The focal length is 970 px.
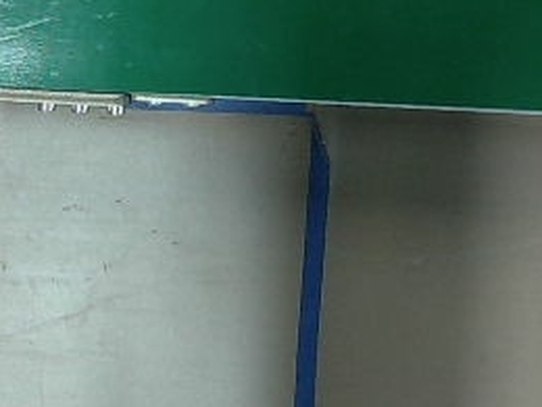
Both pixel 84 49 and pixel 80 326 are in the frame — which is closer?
pixel 84 49

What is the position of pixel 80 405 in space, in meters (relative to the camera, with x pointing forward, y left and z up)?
(0.484, 0.095, -0.100)

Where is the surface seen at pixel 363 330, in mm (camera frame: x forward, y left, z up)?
(481, -45, -62)

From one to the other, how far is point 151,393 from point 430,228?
0.522 ft

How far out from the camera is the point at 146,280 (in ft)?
1.548

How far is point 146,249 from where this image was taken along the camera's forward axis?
46.9 cm

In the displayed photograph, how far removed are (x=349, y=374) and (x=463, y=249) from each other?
0.274ft

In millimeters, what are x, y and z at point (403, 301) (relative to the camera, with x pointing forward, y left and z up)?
(479, -64, -47)

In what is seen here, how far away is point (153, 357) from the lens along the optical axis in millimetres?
480

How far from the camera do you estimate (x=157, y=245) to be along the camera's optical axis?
468 mm

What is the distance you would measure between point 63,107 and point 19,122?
22 millimetres

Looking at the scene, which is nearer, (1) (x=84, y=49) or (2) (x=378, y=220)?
(1) (x=84, y=49)

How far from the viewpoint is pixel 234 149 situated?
0.460m

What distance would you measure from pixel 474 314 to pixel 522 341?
2.8cm

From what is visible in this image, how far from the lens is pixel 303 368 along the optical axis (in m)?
0.484

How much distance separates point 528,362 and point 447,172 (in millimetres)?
104

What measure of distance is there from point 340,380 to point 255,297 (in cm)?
6.0

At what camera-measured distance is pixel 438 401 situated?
0.490 m

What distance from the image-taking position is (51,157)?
1.499 feet

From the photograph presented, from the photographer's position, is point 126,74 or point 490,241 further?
point 490,241

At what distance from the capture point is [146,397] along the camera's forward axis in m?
0.484
